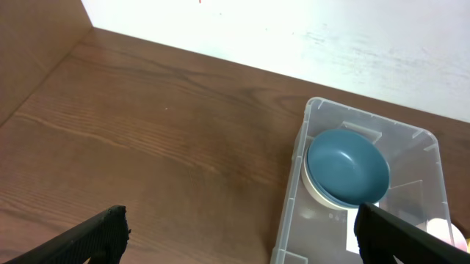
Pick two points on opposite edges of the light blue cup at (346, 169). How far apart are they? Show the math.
Actual size ≈ 16.0 cm
Edges: (346, 130), (346, 209)
Apparent size = 209 - 130 = 79 px
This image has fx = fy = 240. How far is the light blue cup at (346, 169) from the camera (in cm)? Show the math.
Distance = focal length · actual size / apparent size = 240 · 16.0 / 79 = 48.6 cm
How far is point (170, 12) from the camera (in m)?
0.626
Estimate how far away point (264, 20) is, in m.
0.584
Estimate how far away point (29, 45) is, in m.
0.551
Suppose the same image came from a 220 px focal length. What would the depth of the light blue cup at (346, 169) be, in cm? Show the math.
Distance = focal length · actual size / apparent size = 220 · 16.0 / 79 = 44.6 cm
